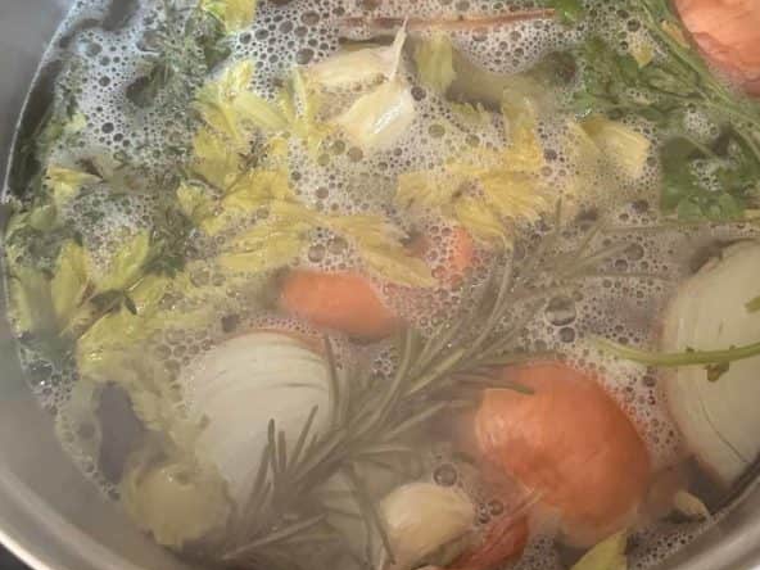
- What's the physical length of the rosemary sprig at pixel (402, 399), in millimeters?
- Approx. 142 mm
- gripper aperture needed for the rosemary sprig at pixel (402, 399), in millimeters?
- Approx. 36 mm
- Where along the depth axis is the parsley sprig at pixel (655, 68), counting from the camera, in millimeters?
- Approx. 556 mm
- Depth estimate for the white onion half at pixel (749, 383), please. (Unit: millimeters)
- Approx. 516 mm
